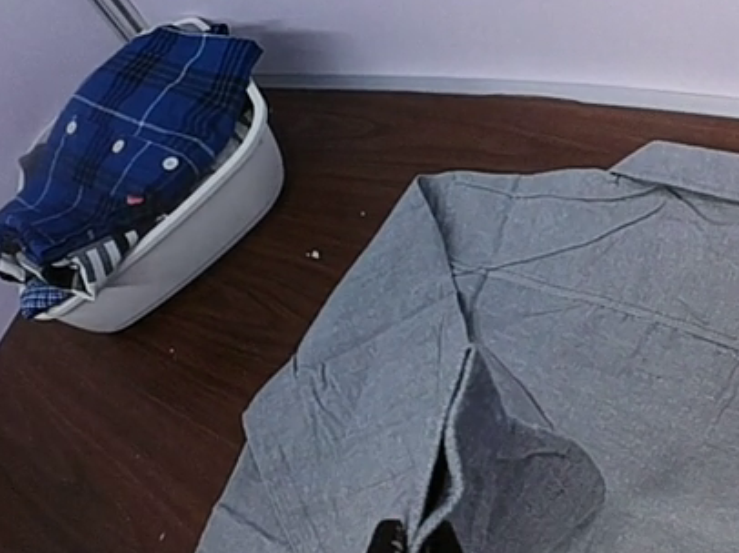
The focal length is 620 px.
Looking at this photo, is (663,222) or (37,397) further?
(37,397)

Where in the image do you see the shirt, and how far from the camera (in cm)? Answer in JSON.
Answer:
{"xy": [687, 372], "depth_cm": 30.0}

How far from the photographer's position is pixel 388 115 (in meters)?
0.523

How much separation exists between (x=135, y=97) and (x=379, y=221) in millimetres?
268

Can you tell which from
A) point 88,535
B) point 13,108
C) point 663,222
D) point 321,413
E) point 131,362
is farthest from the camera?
point 13,108

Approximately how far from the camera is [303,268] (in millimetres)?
469

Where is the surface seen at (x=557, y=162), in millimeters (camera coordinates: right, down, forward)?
(133, -79, 418)

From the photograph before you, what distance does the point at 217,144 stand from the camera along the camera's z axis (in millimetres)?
488

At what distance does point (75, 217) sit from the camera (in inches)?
19.72

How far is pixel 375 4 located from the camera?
50.3 centimetres

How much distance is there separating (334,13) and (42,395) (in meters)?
0.456

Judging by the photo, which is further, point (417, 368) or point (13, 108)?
point (13, 108)

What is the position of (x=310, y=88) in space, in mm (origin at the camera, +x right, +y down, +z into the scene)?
(-62, -192, 610)

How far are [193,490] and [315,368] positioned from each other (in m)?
0.124

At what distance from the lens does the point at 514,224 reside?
0.392 metres

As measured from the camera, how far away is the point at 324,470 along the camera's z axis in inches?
14.25

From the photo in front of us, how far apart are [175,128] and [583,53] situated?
0.340 meters

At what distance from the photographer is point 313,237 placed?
0.481 meters
